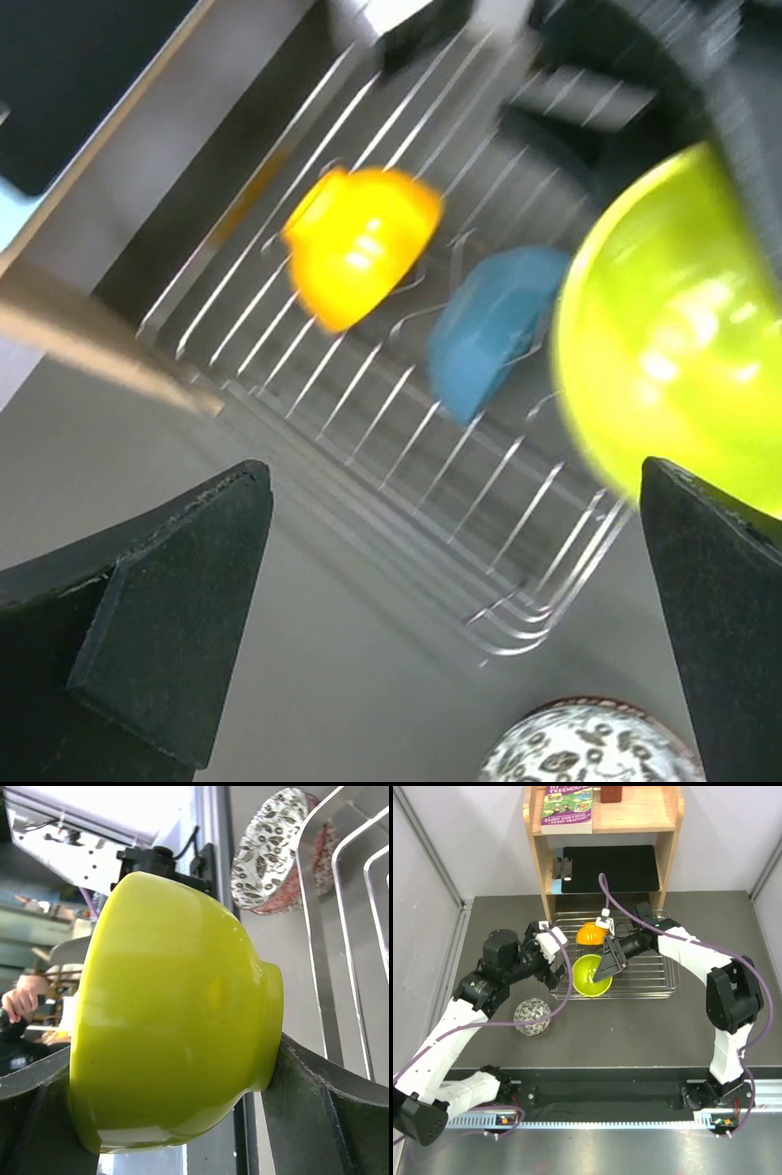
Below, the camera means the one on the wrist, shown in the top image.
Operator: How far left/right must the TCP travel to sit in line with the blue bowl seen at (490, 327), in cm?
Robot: My estimate is 2.0 cm to the right.
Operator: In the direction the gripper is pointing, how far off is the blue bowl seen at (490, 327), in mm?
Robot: 166 mm in the pointing direction.
